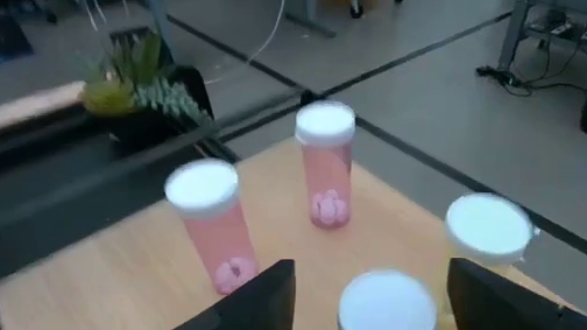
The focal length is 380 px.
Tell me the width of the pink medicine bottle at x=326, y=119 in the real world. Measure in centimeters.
2.2
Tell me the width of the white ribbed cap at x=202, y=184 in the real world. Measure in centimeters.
2.7
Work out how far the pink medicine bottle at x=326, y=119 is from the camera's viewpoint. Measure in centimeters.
16.7
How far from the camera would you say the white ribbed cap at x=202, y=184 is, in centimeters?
13.9
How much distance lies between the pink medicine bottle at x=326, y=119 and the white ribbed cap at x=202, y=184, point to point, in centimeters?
6.2
